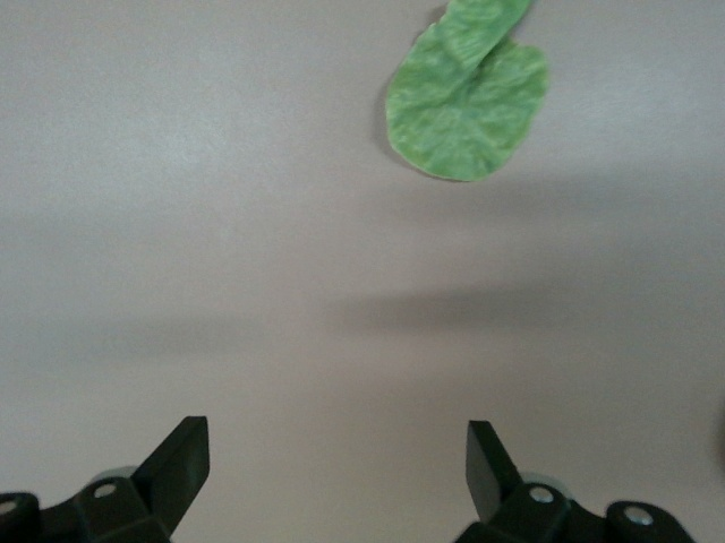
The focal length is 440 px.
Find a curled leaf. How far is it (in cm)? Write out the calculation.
Pixel: (467, 91)
Edges: (411, 48), (531, 117)
Span in the image = √((531 − 411)² + (117 − 48)²) = 138 px
True span ≈ 9.8 cm
Depth = focal length × true span / span in the image = 440 × 9.8 / 138 = 31.2 cm
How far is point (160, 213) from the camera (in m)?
0.331
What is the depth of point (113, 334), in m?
0.355
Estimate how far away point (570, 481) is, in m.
0.398
